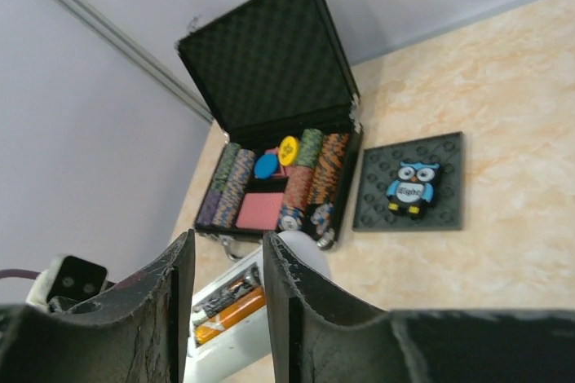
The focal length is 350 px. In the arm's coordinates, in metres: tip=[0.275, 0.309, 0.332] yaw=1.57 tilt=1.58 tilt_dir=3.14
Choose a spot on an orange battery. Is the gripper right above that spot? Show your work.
Orange battery: pixel (251, 301)
Where the gripper would land: (453, 377)
Gap right in the image ≈ -0.008 m
Gap up in the image ≈ -0.018 m (as if seen from straight overhead; perspective puts the point's pixel above the landing spot)
Image right, in the arm's axes = (cos(yaw), sin(yaw)) = (cos(1.57), sin(1.57)) = (0.001, 1.000)
Image up, in the arm's axes = (-sin(yaw), cos(yaw)) = (-1.000, 0.001)
Move = gap right · image right + gap up · image up = -0.008 · (0.001, 1.000) + (-0.018) · (-1.000, 0.001) = (0.018, -0.008) m
New position = tip + move = (0.275, 0.309) + (0.018, -0.008) = (0.293, 0.301) m
Distance to move = √(0.018² + (-0.008)²) = 0.01970 m
Lined up (within 0.02 m)? 0.01970 < 0.02, so yes
